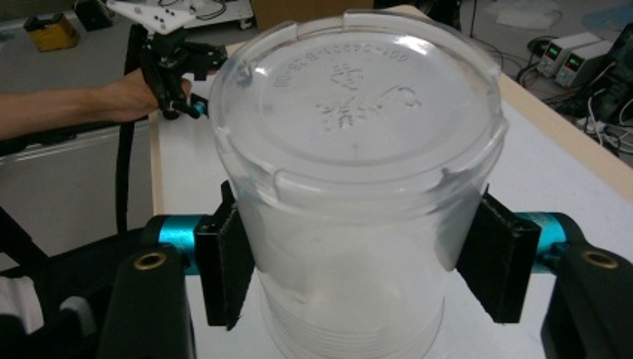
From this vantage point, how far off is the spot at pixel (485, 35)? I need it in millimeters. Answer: It's roughly 1867 millimetres from the lens.
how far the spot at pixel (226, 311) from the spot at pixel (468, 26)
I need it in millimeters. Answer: roughly 2291 millimetres
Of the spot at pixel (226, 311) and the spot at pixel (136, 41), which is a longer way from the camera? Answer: The spot at pixel (136, 41), by depth.
